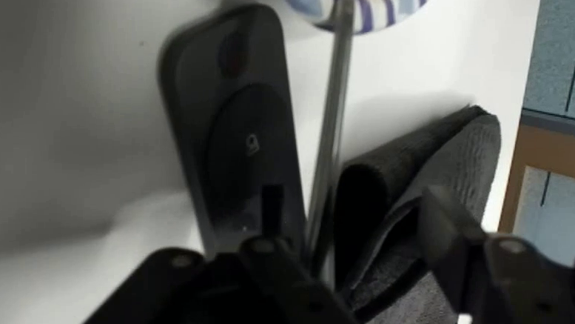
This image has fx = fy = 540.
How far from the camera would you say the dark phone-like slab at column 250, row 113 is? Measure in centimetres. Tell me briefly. The camera is 17.3 cm from the dark phone-like slab at column 250, row 113.
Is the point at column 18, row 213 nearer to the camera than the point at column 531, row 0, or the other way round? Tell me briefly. It looks like the point at column 18, row 213 is nearer.
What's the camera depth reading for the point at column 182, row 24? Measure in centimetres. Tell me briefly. It's roughly 15.0 cm from the lens.
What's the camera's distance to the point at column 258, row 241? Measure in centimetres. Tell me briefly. Close to 12.7 cm.
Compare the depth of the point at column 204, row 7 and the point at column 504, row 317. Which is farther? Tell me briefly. The point at column 204, row 7 is deeper.
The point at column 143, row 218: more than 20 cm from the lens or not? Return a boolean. false
